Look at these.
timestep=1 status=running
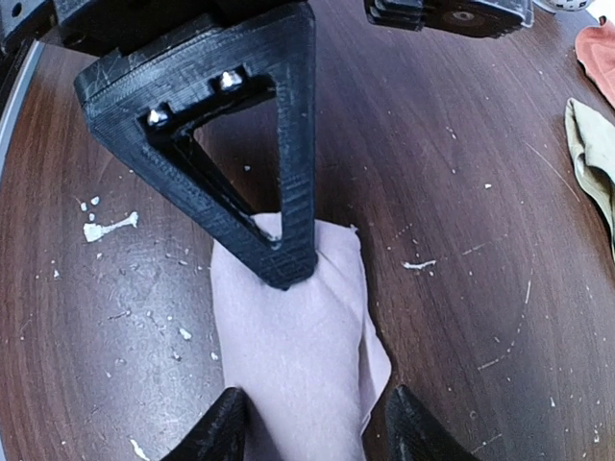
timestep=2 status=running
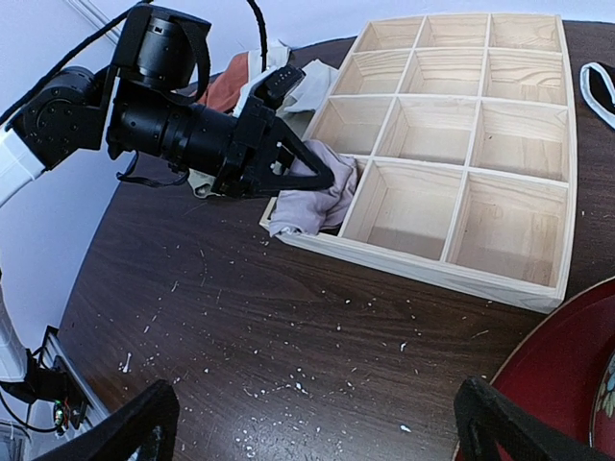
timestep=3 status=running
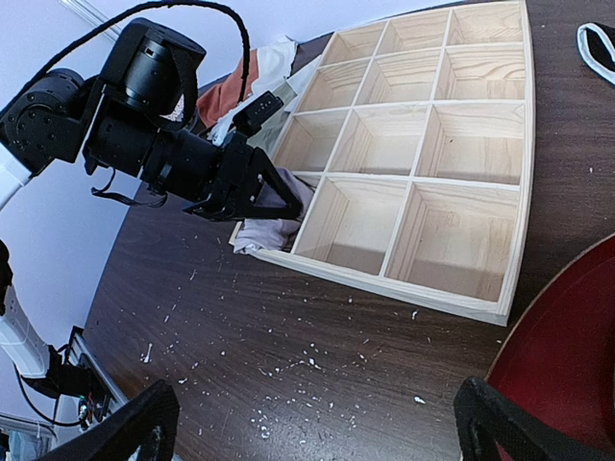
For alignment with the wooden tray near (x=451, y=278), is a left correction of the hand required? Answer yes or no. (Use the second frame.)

No.

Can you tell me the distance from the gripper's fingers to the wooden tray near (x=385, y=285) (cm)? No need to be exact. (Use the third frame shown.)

~13 cm.

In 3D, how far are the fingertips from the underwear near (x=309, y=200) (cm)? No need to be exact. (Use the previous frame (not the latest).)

~21 cm.

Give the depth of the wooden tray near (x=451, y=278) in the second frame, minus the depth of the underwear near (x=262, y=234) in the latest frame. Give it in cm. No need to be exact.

-9 cm.

